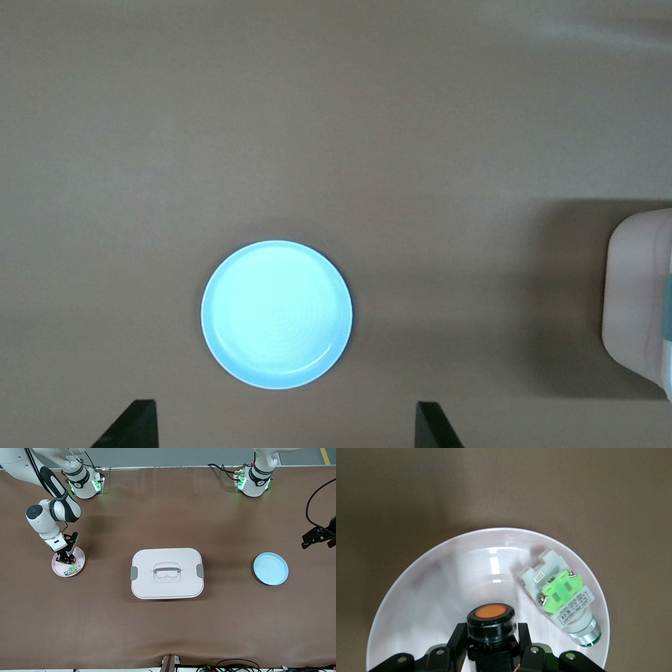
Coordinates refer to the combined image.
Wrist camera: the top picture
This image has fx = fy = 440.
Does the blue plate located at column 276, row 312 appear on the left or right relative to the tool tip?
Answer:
Left.
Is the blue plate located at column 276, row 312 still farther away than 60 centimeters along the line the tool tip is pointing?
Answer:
No.
